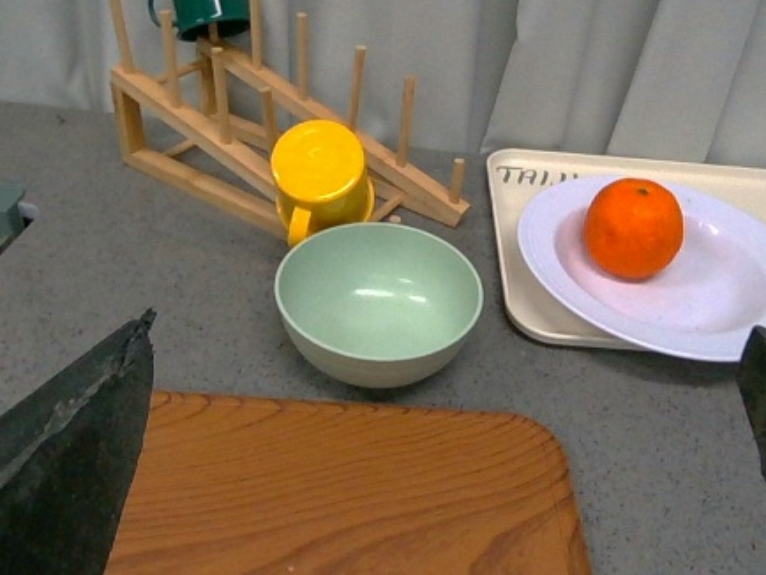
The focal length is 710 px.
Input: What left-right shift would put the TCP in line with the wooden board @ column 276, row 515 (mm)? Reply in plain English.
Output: Best guess: 63 mm to the left.
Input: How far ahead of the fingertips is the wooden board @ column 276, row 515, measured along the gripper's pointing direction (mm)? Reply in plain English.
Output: The wooden board @ column 276, row 515: 165 mm.
